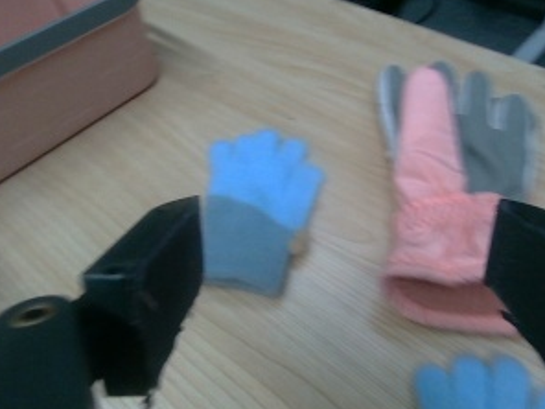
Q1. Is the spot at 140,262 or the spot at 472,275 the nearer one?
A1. spot at 140,262

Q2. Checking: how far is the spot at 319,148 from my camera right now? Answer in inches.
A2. 12.3

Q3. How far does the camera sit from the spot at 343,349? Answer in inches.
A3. 8.6

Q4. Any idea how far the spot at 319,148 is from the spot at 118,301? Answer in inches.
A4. 10.3

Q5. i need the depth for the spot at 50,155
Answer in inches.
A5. 13.2

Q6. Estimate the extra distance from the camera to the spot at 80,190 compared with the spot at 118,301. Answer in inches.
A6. 9.7

